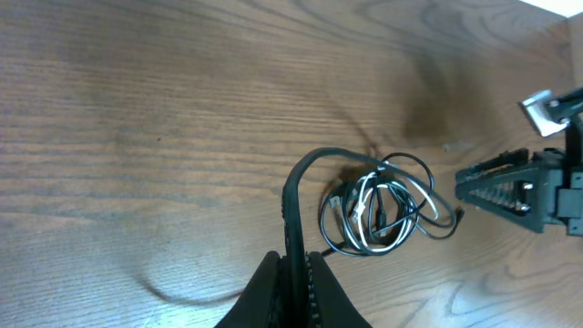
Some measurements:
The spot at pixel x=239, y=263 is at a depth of 31 cm.
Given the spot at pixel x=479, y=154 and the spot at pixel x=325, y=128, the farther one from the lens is the spot at pixel x=479, y=154.
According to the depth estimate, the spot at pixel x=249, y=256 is 32 cm from the camera.
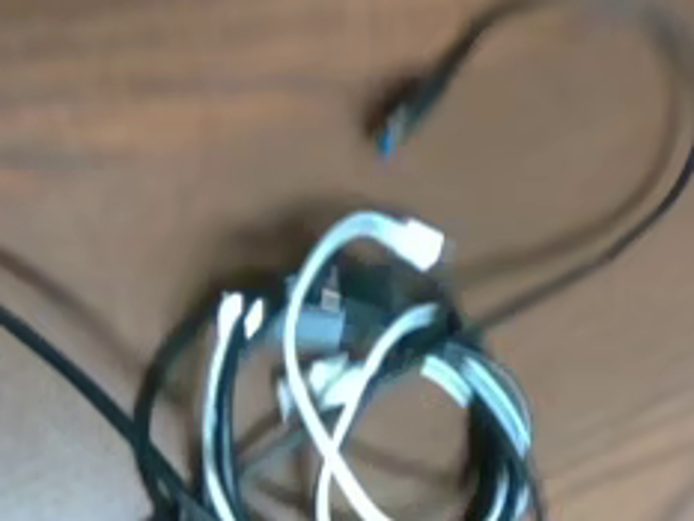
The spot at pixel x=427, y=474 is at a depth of 34 cm.
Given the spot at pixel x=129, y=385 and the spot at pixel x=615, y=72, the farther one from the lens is the spot at pixel x=615, y=72.
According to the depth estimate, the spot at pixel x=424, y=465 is 34 cm from the camera.
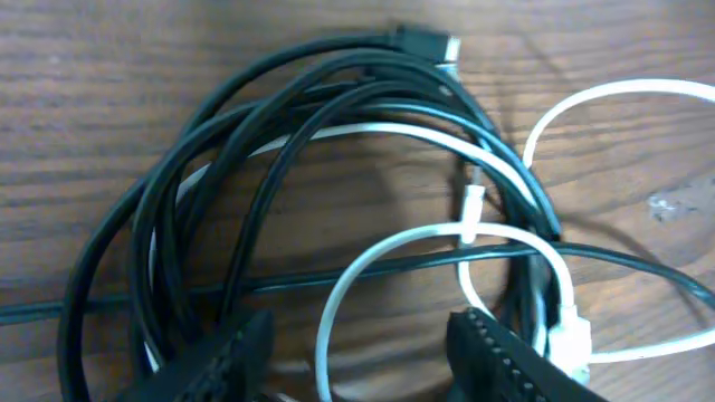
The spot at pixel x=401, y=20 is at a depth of 14 cm.
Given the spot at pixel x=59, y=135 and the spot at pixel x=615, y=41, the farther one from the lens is the spot at pixel x=615, y=41.
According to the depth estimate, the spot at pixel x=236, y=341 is 7 cm from the camera.
